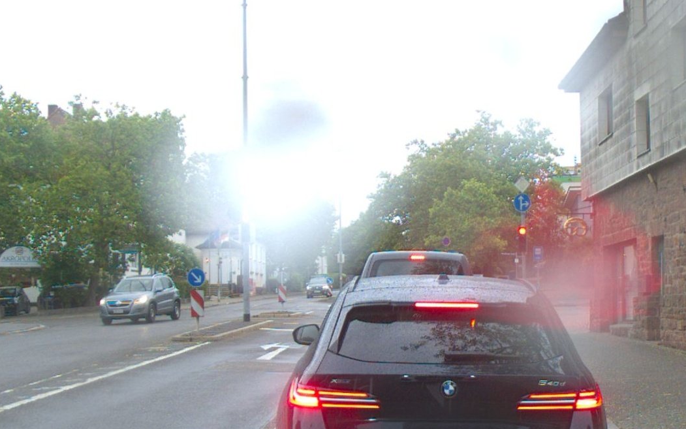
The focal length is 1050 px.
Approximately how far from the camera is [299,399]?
209 inches

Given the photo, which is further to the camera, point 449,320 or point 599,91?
point 599,91

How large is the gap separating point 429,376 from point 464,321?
1.04 feet

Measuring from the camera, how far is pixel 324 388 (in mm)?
5299

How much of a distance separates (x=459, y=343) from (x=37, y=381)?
37.4 ft

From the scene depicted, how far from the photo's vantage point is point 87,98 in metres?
58.3

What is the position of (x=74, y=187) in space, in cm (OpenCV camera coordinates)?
(-1348, -127, 5498)

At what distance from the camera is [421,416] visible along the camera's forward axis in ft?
17.0

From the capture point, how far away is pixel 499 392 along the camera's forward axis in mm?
5177

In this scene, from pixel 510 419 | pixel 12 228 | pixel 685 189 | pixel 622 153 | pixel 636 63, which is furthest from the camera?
pixel 12 228

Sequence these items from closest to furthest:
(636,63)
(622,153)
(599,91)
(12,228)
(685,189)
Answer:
(685,189) → (636,63) → (622,153) → (599,91) → (12,228)

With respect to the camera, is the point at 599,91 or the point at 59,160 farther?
the point at 59,160

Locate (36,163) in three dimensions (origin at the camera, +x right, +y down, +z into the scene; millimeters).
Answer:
(-16013, -2503, 57572)

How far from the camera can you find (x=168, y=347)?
878 inches

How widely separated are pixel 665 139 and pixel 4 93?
1883 inches

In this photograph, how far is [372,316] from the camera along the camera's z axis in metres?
5.31

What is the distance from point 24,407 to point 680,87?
12128mm

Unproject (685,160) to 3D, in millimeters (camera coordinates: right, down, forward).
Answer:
(6249, -955, 18844)

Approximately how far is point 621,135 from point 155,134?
135 feet

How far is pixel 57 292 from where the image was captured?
192 feet

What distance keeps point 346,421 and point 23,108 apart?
189 feet

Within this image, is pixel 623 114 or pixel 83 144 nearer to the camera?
pixel 623 114

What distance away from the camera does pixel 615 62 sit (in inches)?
918
